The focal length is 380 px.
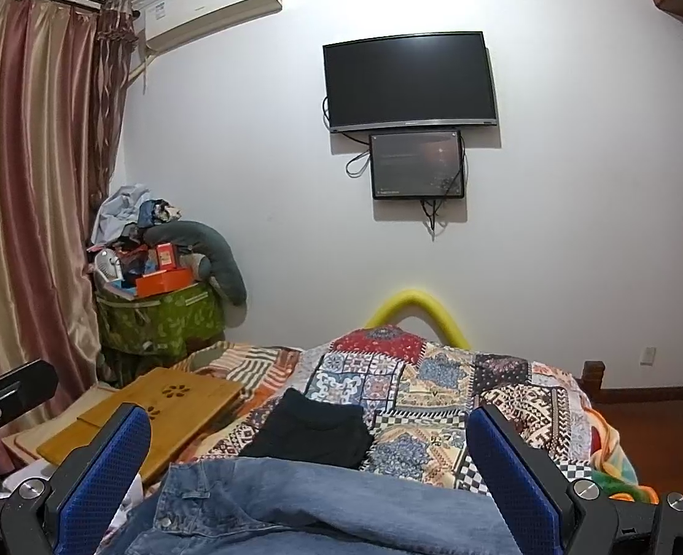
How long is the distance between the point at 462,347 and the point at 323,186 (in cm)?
98.4

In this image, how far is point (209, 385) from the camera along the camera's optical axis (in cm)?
99.3

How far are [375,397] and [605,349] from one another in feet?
4.615

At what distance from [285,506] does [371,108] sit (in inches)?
61.36

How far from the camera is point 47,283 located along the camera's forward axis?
4.534 feet

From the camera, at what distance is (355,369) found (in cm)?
91.5

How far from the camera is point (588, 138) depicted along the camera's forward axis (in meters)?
1.358

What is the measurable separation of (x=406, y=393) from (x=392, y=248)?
984mm

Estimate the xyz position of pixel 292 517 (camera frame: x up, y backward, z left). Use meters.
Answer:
(-0.293, -0.394, 0.055)

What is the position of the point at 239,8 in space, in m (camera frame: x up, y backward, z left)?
(1.428, -1.576, 0.487)

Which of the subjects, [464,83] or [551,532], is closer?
[551,532]

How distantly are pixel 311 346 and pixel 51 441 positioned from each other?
139.0 centimetres

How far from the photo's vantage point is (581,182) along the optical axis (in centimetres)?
141.3

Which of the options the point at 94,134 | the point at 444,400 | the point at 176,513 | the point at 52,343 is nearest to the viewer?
the point at 176,513

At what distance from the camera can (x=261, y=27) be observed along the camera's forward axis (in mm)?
1663

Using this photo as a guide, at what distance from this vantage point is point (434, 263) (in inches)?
66.30

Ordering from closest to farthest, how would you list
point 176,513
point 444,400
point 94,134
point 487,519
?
point 487,519 < point 176,513 < point 444,400 < point 94,134

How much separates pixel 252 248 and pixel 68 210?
1.036m

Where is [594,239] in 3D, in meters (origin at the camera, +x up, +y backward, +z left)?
(0.192, -1.443, -1.156)

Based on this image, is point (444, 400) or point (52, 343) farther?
point (52, 343)

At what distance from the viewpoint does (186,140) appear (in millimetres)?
1900

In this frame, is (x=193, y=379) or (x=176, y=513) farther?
(x=193, y=379)

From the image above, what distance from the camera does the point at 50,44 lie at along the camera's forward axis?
4.301 feet
